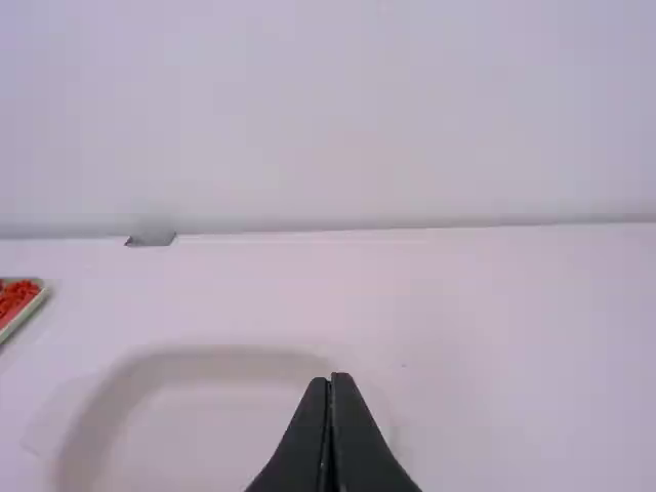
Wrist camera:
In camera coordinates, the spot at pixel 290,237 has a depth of 56 centimetres.
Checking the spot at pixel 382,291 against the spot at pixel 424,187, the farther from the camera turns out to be the spot at pixel 424,187.
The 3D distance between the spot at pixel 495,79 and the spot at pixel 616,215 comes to 29 centimetres.
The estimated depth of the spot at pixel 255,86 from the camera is 50 centimetres.
